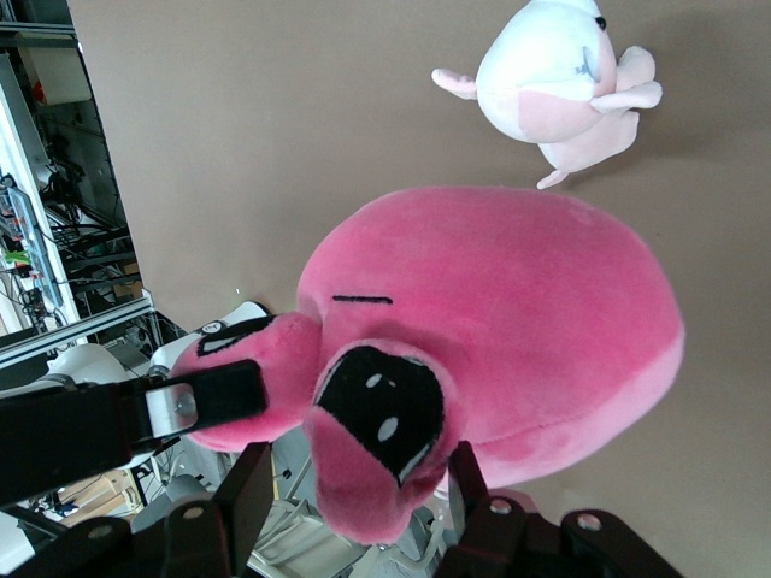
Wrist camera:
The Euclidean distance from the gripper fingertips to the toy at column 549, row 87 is 29 centimetres.
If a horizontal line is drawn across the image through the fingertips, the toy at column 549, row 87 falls above it.
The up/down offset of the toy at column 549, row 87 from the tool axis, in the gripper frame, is 18 centimetres up.
